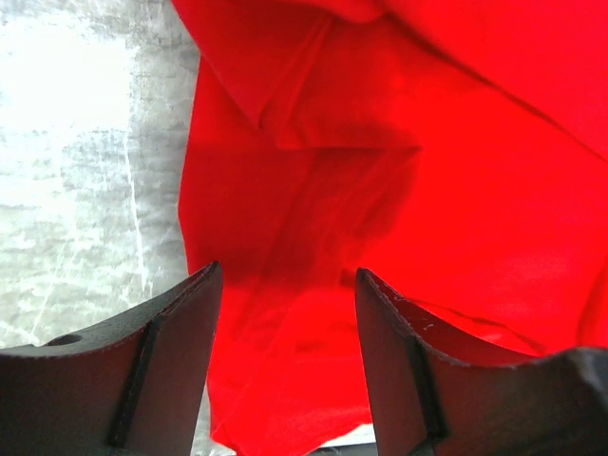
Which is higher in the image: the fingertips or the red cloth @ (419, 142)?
The red cloth @ (419, 142) is higher in the image.
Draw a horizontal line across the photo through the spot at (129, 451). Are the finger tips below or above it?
The finger tips appear above the spot at (129, 451) in the photo.
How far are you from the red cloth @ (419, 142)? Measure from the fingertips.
Right now, the red cloth is 7.3 cm from the gripper tips.
